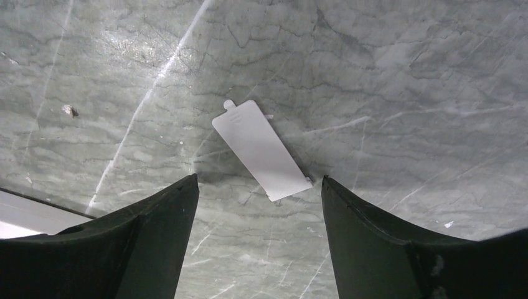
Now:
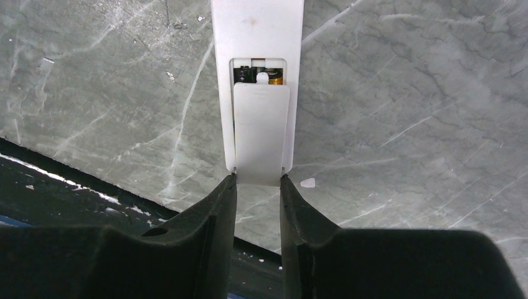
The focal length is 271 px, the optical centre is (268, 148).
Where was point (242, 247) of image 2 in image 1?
out of view
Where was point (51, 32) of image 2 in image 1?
out of view
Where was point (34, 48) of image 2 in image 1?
out of view
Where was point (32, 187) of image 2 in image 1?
out of view
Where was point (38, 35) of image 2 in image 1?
out of view
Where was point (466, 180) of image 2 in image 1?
[282, 264]
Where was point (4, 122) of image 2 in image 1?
out of view
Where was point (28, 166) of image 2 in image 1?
out of view
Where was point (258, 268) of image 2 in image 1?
out of view
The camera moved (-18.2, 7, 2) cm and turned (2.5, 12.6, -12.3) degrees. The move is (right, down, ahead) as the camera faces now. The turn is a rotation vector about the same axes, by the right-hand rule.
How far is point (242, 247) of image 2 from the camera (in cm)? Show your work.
In image 1: out of view, so can't triangulate
Depth by eye: about 21.4 cm
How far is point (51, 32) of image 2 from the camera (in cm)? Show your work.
In image 1: out of view, so can't triangulate
Depth by eye: about 12.5 cm
